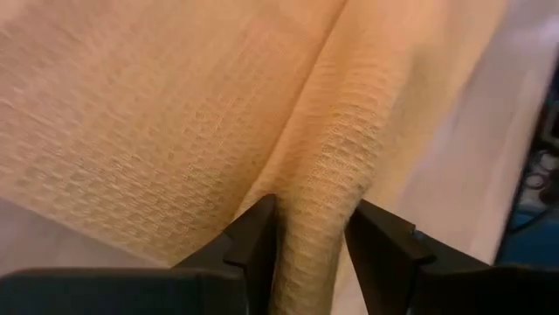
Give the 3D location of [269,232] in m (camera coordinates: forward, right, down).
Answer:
(0.083, -0.004, 0.021)

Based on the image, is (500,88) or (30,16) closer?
(30,16)

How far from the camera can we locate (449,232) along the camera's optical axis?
0.628ft

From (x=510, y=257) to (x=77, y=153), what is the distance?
311 millimetres

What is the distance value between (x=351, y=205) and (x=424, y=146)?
0.100 m

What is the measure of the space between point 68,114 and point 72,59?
15mm

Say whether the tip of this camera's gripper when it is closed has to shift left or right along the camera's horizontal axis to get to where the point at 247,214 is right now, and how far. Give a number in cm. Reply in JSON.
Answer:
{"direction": "left", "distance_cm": 2.0}

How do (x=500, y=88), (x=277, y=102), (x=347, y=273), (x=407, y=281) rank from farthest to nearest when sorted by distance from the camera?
(x=500, y=88), (x=347, y=273), (x=277, y=102), (x=407, y=281)

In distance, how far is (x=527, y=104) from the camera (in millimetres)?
238

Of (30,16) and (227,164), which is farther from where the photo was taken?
(227,164)

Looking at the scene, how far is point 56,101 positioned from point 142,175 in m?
0.031

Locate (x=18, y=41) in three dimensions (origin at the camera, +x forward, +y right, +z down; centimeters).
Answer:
(7.3, -6.8, -3.1)

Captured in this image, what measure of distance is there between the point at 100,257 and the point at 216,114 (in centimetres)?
5.9

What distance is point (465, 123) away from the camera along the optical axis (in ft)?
0.618

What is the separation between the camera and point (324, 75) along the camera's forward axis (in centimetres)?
11.6

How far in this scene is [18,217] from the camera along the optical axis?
7.6 centimetres

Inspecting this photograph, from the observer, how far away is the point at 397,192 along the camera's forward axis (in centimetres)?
15.7

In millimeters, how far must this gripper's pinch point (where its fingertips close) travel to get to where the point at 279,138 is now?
30

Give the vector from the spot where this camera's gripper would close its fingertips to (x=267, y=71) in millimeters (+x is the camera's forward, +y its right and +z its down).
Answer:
(1, -16, -54)

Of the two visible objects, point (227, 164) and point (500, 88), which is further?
point (500, 88)

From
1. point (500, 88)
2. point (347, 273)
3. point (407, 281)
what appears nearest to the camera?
point (407, 281)

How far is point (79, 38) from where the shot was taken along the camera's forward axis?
0.079 m

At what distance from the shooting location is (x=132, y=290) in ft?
0.116

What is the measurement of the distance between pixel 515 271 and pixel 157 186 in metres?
0.092

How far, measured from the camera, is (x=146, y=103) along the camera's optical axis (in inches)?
3.53

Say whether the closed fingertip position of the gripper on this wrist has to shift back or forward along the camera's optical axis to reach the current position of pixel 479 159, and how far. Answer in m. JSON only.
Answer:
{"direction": "forward", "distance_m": 0.094}

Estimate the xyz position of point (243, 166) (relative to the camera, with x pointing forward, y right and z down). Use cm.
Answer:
(10.9, -1.5, 0.3)
